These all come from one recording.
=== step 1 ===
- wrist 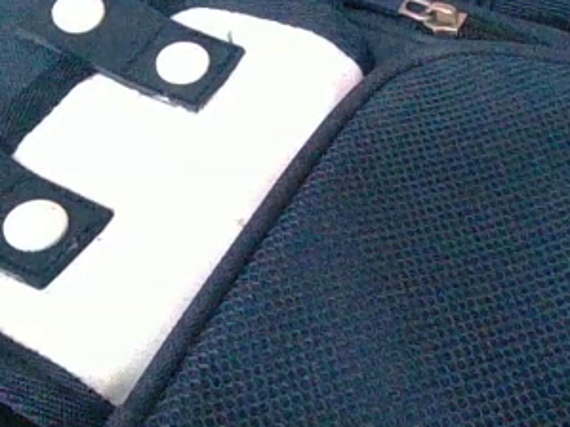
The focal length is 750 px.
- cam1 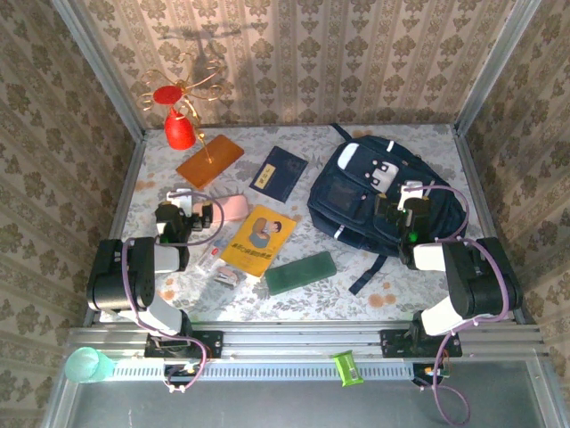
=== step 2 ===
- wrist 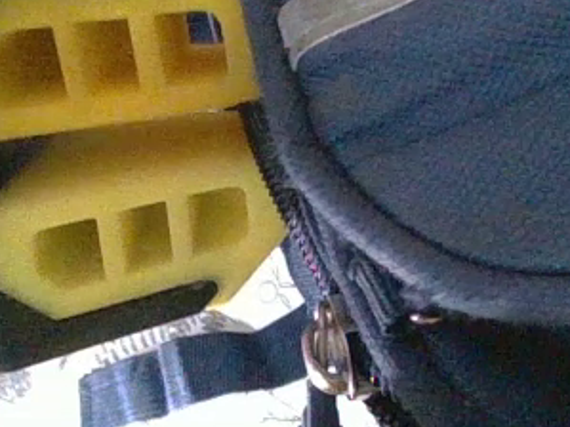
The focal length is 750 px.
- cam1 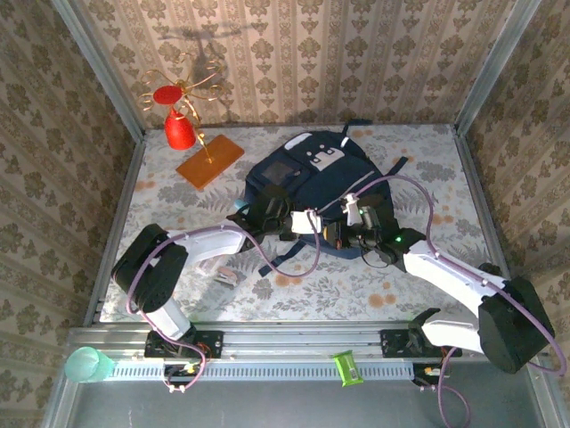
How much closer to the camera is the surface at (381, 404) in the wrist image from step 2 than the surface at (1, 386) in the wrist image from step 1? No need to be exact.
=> 5cm
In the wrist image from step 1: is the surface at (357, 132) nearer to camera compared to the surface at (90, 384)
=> no
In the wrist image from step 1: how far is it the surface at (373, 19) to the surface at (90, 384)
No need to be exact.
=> 13cm
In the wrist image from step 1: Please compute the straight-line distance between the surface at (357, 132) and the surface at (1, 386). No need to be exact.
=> 9cm
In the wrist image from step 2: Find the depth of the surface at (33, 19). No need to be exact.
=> 10cm
